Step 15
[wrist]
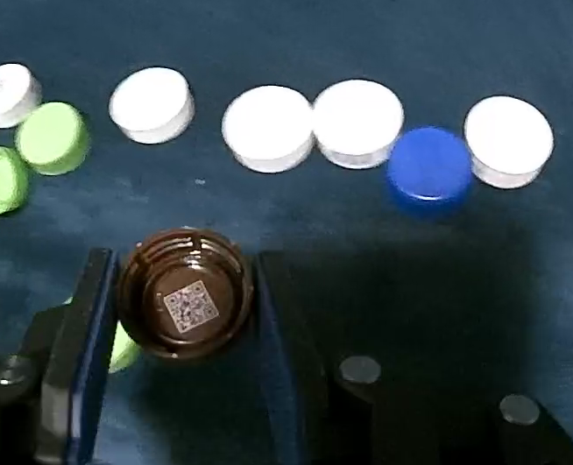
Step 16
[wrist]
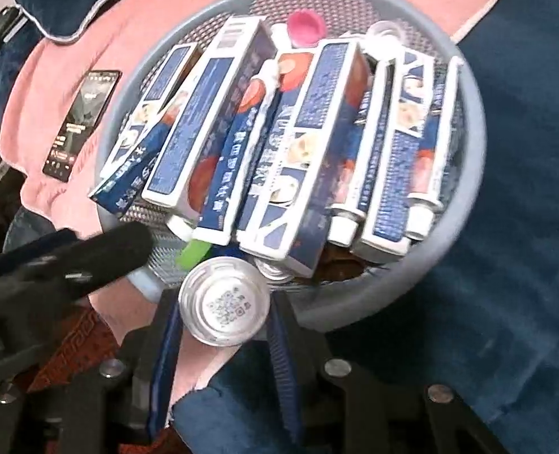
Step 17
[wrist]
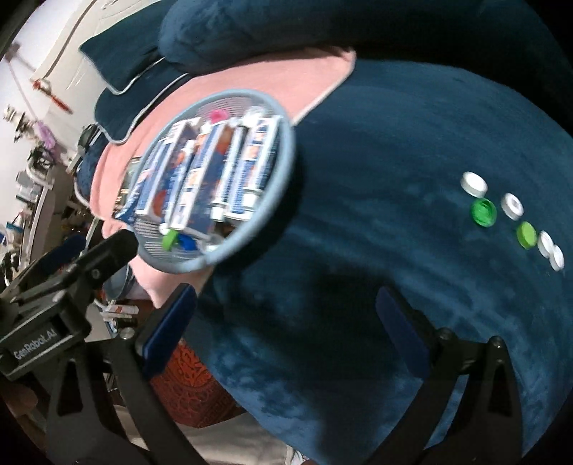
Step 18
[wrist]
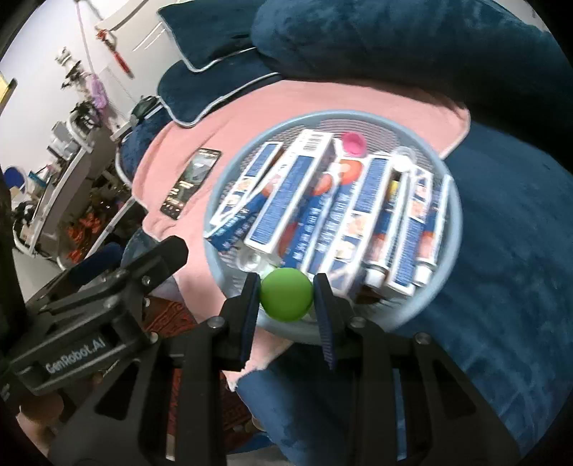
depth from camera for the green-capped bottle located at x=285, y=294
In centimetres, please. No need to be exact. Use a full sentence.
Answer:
The depth at the green-capped bottle located at x=285, y=294 is 11 cm.
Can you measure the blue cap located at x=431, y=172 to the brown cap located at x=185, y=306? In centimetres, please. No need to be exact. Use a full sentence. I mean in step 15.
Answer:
The blue cap located at x=431, y=172 and the brown cap located at x=185, y=306 are 10 cm apart.
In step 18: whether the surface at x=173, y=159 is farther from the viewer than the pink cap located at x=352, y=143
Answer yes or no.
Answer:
Yes.
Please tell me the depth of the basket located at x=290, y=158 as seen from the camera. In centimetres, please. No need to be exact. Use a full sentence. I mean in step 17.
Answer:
The estimated depth of the basket located at x=290, y=158 from the camera is 19 cm.
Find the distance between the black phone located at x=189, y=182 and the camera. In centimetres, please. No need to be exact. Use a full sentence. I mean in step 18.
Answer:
The estimated depth of the black phone located at x=189, y=182 from the camera is 37 cm.
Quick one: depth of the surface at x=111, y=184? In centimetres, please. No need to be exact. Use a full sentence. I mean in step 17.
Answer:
The surface at x=111, y=184 has a depth from the camera of 43 cm.
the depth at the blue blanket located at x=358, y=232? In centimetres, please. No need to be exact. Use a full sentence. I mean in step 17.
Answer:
As far as I can tell, the blue blanket located at x=358, y=232 is 21 cm from the camera.
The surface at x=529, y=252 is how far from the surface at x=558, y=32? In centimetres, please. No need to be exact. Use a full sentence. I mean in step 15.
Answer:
The straight-line distance between the surface at x=558, y=32 and the surface at x=529, y=252 is 9 cm.
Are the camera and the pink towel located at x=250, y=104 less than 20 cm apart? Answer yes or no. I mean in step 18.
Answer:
No.
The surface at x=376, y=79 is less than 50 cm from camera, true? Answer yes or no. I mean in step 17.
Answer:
Yes.
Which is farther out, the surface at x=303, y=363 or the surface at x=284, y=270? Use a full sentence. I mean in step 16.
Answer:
Measured from the camera, the farther of the surface at x=303, y=363 and the surface at x=284, y=270 is the surface at x=284, y=270.
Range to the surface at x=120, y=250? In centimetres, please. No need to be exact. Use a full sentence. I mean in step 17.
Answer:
Measured from the camera, the surface at x=120, y=250 is 9 cm away.
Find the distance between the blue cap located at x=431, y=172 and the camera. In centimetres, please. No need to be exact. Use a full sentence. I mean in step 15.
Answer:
The blue cap located at x=431, y=172 sits 18 cm from the camera.
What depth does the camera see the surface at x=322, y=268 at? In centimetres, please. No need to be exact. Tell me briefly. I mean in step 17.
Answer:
The depth of the surface at x=322, y=268 is 22 cm.
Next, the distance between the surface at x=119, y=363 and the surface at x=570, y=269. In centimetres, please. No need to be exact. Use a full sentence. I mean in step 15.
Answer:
In the real scene, the surface at x=119, y=363 and the surface at x=570, y=269 are separated by 16 cm, point to point.
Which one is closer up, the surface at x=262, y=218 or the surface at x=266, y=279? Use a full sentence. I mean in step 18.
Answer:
Comparing how far the surface at x=262, y=218 and the surface at x=266, y=279 are from the camera, the nearer is the surface at x=266, y=279.
